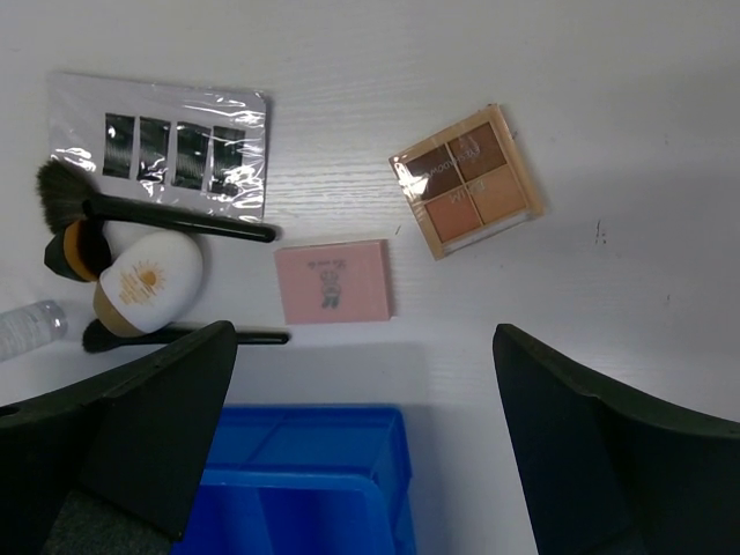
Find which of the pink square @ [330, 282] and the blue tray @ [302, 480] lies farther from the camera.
pink square
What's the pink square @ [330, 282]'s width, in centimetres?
5.0
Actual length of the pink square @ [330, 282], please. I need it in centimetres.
7.4
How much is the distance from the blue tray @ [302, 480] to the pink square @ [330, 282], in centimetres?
11.8
